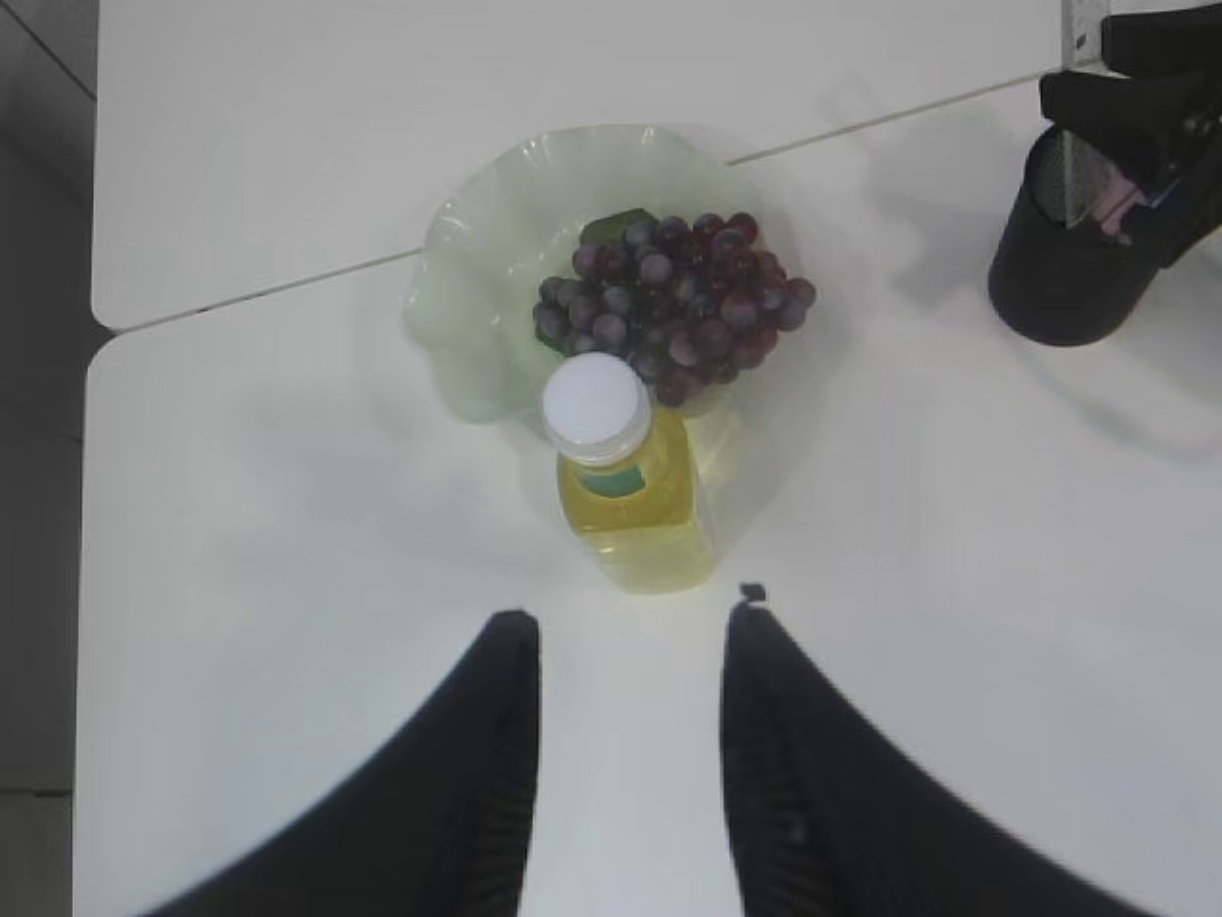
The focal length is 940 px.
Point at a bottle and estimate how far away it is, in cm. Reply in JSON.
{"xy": [625, 467], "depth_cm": 37.2}
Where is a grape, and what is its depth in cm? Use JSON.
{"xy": [655, 268], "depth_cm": 51.4}
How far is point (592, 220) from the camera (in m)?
0.618
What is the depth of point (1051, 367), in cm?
53.5
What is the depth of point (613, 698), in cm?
50.8
